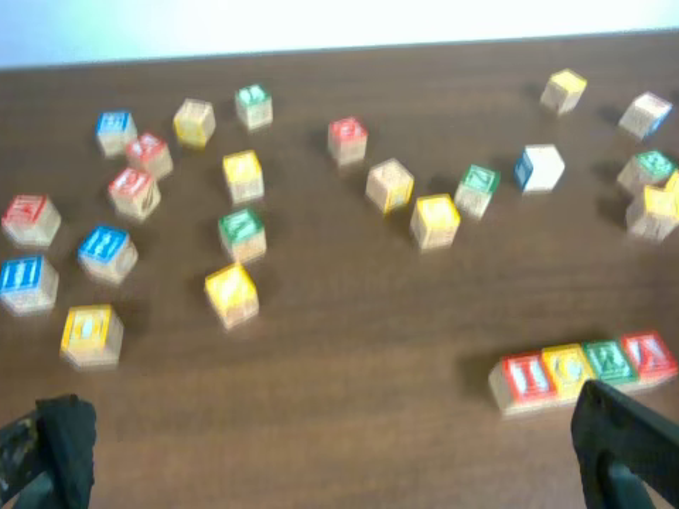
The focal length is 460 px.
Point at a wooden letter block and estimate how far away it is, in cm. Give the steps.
Location: (27, 282)
Edge pixels: (28, 258), (28, 313)
Size in the image = 313 - 258 = 55 px
Physical size ≈ 4.4 cm
Depth = focal length · physical size / size in the image = 460 · 4.4 / 55 = 36.8 cm
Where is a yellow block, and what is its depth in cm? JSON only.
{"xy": [567, 366], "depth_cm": 31.8}
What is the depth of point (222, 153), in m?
0.48
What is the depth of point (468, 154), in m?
0.49
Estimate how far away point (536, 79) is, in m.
0.57
